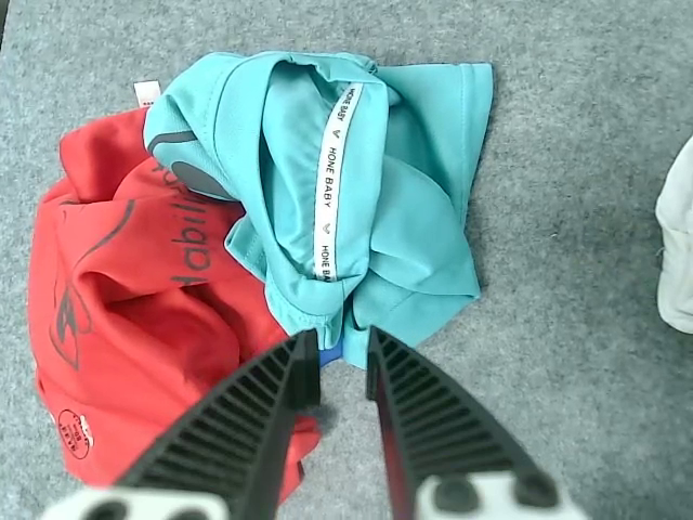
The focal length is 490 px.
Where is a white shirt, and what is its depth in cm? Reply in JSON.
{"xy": [676, 260], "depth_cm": 26.3}
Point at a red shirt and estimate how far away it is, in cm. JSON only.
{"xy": [129, 326], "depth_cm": 22.1}
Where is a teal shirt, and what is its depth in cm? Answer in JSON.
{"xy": [368, 184], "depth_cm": 21.7}
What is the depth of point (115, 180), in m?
0.306
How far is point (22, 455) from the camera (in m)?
0.356
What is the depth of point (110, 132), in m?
0.296
